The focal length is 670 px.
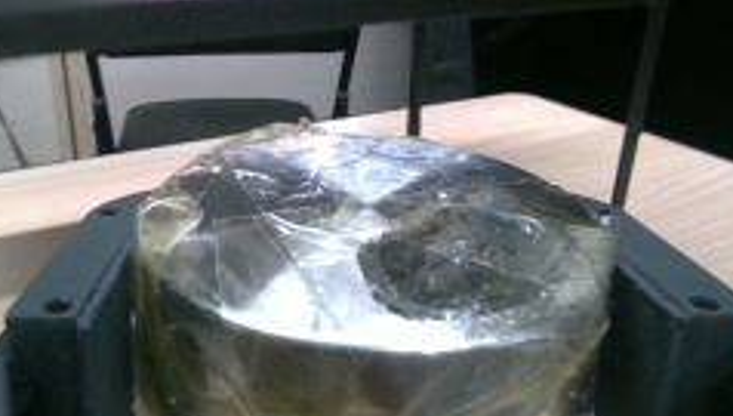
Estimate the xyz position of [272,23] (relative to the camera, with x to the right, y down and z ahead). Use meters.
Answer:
(-0.040, -0.077, 0.275)

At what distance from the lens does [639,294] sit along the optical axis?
3.15 inches

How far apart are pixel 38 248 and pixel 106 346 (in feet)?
1.260

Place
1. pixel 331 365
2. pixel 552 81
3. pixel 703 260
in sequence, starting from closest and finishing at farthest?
pixel 331 365, pixel 703 260, pixel 552 81

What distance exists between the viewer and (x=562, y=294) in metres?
0.076

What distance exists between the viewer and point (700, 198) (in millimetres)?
533

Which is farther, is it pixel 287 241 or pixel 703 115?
pixel 703 115

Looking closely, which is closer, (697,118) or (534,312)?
(534,312)

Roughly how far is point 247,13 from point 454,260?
0.711ft

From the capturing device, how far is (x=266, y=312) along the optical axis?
6.7 cm

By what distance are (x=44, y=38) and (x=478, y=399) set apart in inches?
8.47

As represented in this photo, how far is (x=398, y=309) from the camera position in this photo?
69 mm

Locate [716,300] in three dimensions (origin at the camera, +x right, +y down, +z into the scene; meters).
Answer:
(0.037, 0.010, 0.077)

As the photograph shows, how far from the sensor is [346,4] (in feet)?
0.967

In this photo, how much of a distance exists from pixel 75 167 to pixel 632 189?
0.447m

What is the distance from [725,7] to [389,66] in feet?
2.516

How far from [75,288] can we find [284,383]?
28mm

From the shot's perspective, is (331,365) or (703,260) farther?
(703,260)

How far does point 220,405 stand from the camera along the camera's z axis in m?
0.068

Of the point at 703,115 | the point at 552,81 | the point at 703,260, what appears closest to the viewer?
the point at 703,260

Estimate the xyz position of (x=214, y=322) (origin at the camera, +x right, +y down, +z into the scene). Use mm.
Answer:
(-15, 12, 67)

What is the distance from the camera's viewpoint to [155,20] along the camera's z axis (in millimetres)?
246

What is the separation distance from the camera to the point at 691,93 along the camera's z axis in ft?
4.433
